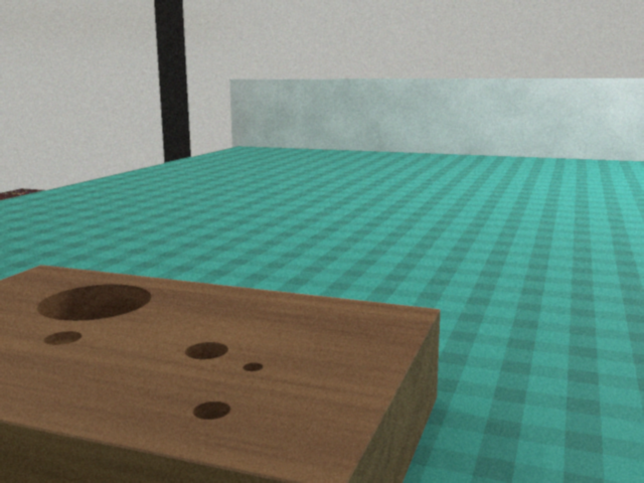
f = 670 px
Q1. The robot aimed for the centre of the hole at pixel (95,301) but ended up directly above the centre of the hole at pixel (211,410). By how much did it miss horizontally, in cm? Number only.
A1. 11.4

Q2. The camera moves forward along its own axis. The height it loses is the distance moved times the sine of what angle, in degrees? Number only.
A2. 14

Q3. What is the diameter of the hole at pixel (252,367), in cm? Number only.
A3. 0.7

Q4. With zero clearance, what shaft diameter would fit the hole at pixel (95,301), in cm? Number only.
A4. 4.6

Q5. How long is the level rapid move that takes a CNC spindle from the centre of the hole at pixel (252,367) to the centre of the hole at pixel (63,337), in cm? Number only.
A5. 7.6

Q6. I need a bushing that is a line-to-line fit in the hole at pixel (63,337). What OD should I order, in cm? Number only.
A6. 1.3

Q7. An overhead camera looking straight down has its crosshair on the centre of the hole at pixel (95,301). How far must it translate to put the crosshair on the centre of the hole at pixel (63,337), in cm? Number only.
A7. 4.0

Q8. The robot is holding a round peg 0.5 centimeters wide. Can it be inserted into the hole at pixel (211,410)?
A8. yes

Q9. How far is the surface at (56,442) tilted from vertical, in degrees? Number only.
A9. 0

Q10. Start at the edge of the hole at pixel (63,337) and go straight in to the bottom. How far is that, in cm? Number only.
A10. 0.3

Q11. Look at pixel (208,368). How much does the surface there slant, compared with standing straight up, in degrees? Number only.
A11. 90

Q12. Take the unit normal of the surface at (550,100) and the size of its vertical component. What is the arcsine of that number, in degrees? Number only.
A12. 0

